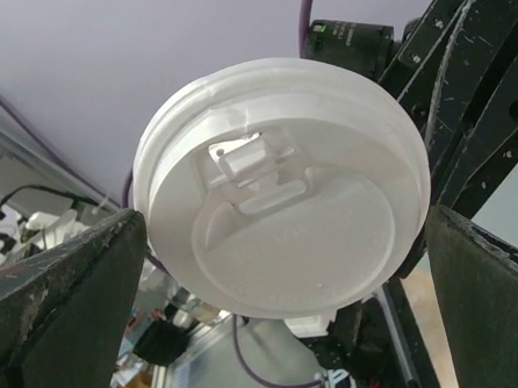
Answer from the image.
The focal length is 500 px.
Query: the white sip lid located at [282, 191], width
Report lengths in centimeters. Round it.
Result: 8
